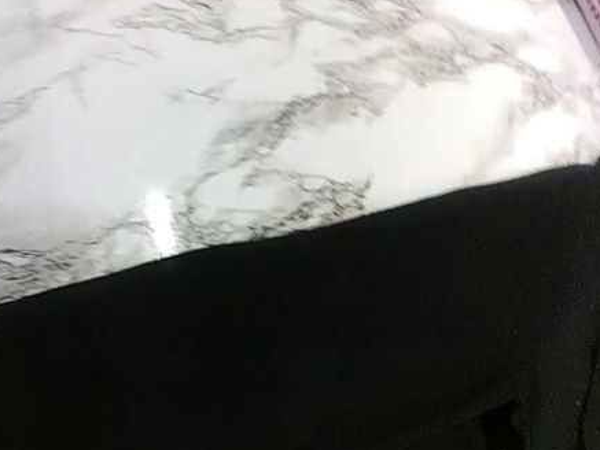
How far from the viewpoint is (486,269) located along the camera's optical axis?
25.3 cm

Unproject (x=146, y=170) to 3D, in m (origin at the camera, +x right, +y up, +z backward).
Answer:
(-0.071, 0.026, -0.207)

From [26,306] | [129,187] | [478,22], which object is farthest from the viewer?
[478,22]

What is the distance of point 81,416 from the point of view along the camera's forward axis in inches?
6.53

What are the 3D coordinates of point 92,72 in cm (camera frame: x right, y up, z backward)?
(-10.4, 7.8, -21.0)

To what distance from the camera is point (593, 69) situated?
0.383 meters

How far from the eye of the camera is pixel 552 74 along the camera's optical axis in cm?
34.6

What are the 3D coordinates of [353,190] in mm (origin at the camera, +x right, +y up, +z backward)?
(28, 18, -243)

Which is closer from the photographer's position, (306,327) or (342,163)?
(306,327)

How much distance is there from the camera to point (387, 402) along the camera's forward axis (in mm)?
212

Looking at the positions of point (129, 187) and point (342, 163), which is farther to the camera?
point (342, 163)

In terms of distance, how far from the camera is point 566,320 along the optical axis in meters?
0.266

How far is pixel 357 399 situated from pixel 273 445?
46mm

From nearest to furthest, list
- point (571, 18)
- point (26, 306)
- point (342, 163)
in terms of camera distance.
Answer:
1. point (26, 306)
2. point (342, 163)
3. point (571, 18)

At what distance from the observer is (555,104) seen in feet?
1.100

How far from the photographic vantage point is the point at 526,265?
0.265 meters

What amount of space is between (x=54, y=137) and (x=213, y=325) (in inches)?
4.56

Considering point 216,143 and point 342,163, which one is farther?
point 342,163

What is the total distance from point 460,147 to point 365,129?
69 millimetres

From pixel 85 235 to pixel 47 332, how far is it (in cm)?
4.6

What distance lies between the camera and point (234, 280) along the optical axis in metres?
0.202

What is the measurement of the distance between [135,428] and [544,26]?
446 mm
